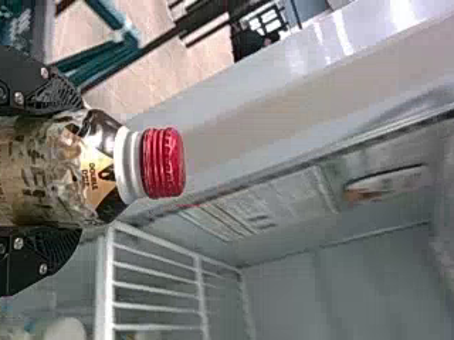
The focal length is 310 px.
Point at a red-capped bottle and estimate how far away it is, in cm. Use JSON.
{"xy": [57, 170], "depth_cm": 12.6}
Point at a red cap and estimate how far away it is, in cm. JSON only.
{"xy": [163, 166], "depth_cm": 13.0}
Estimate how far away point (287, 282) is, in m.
0.50
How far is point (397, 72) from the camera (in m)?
0.18
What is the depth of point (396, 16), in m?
0.17
